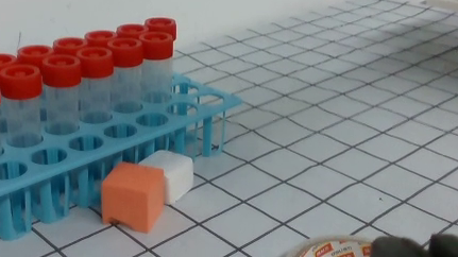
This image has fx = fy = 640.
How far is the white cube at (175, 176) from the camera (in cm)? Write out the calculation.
Real size: about 4.1 cm
Edge pixels: (159, 151), (186, 193)
Size in pixels = sqrt((186 - 159)^2 + (193 - 151)^2) = 50 px
Distance from the camera = focal length * real size / size in pixels = 640 * 4.1 / 50 = 52.5 cm
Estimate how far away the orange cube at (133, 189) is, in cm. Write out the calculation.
Real size: about 4.6 cm
Edge pixels: (127, 226), (138, 165)
Size in pixels = sqrt((138 - 127)^2 + (226 - 165)^2) = 62 px
Distance from the camera = focal length * real size / size in pixels = 640 * 4.6 / 62 = 47.5 cm
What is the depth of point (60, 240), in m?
0.471
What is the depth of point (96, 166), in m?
0.499
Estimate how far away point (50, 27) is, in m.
0.730
